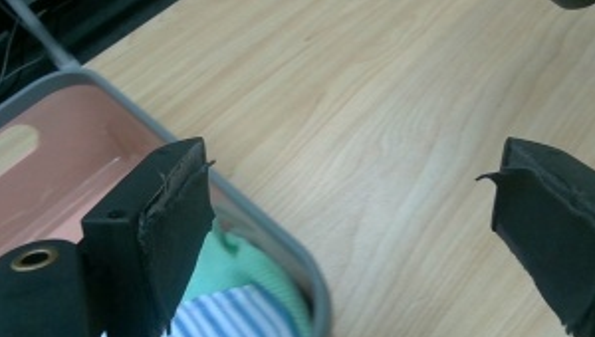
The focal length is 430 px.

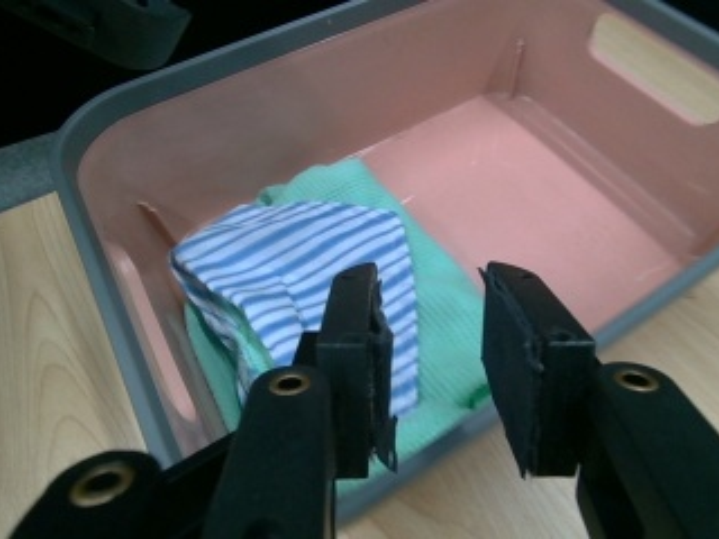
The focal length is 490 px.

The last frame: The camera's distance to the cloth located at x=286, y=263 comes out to 0.229 m.
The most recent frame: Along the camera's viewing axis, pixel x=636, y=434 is 0.058 m out.
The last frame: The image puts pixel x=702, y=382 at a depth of 0.213 m.
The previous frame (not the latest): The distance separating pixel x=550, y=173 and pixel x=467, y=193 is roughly 0.206 m.
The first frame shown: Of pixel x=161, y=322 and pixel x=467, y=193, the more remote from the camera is pixel x=467, y=193.
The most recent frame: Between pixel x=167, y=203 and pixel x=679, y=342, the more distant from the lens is pixel x=167, y=203.
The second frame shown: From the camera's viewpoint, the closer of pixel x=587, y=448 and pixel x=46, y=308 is pixel x=587, y=448.
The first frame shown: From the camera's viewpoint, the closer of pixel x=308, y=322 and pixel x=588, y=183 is pixel x=588, y=183.
